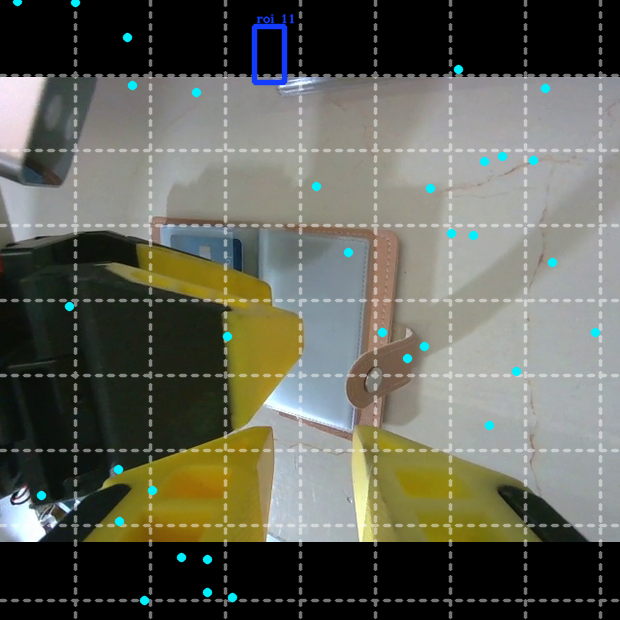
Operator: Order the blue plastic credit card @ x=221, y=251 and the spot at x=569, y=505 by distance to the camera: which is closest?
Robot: the spot at x=569, y=505
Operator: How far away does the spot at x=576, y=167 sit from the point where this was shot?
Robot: approximately 12.8 centimeters
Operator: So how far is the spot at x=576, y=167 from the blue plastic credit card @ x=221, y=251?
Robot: approximately 15.9 centimeters
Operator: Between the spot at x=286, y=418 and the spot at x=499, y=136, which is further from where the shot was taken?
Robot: the spot at x=286, y=418
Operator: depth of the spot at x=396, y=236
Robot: approximately 16.5 centimeters
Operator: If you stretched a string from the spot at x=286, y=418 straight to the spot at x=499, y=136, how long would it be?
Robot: approximately 17.1 centimeters
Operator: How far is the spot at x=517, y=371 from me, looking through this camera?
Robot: approximately 15.0 centimeters
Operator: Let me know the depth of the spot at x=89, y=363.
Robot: approximately 9.5 centimeters
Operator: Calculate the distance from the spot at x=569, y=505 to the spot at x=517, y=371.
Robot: approximately 5.7 centimeters
